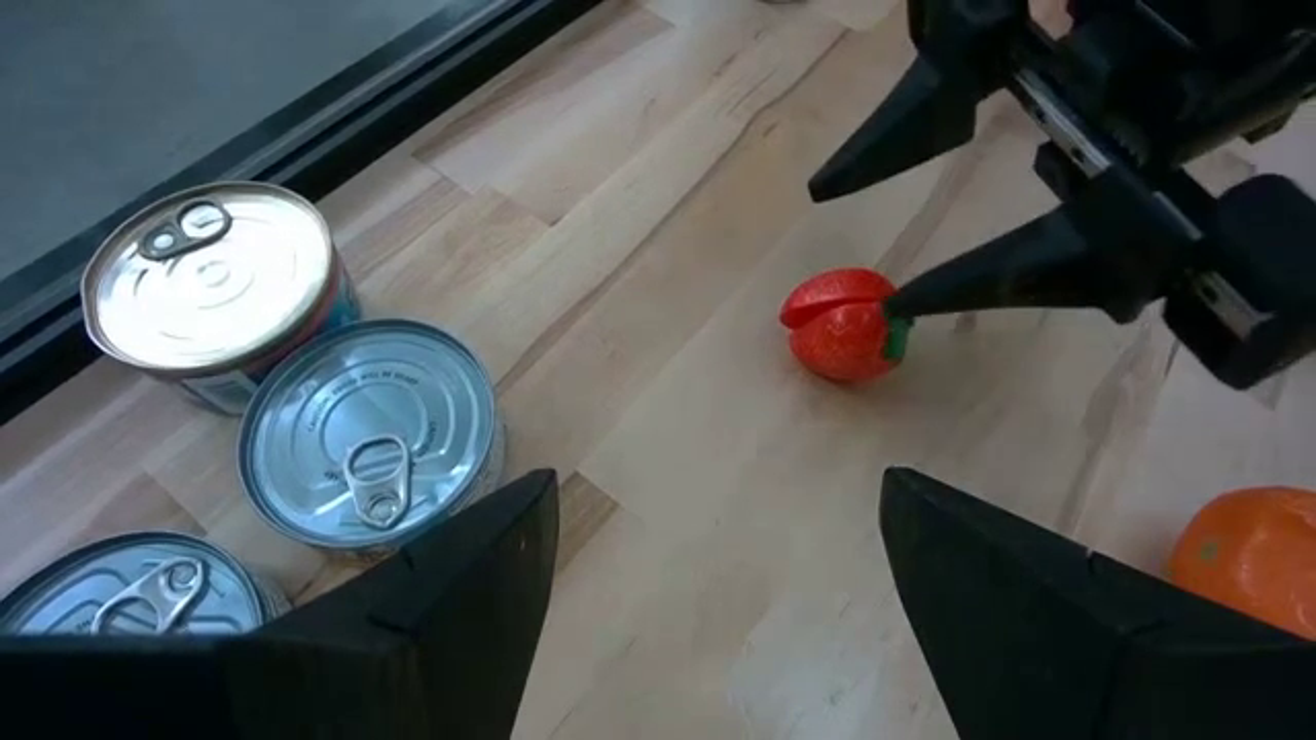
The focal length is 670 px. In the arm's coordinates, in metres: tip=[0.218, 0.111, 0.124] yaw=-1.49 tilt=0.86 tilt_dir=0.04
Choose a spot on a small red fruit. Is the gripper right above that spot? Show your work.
Small red fruit: pixel (842, 327)
Spot straight below the gripper: (679, 627)
Offset right in the image ≈ 0.061 m
Offset up in the image ≈ 0.102 m
Image right, in the arm's axes = (cos(yaw), sin(yaw)) = (cos(-1.49), sin(-1.49)) = (0.081, -0.997)
Image up, in the arm's axes = (-sin(yaw), cos(yaw)) = (0.997, 0.081)
Move = offset right × image right + offset up × image up = 0.061 × (0.081, -0.997) + 0.102 × (0.997, 0.081) = (0.107, -0.053) m
Target = tip + move = (0.218, 0.111) + (0.107, -0.053) = (0.325, 0.058) m
Distance to move = √(0.107² + (-0.053)²) = 0.119 m
Lined up (within 0.02 m)? 0.119 ≥ 0.02, so no
